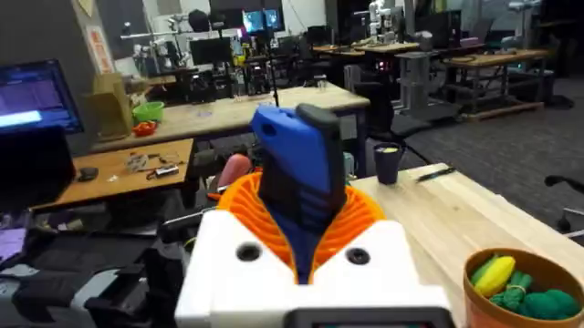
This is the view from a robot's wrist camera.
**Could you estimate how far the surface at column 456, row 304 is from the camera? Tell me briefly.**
Approximately 54.0 centimetres.

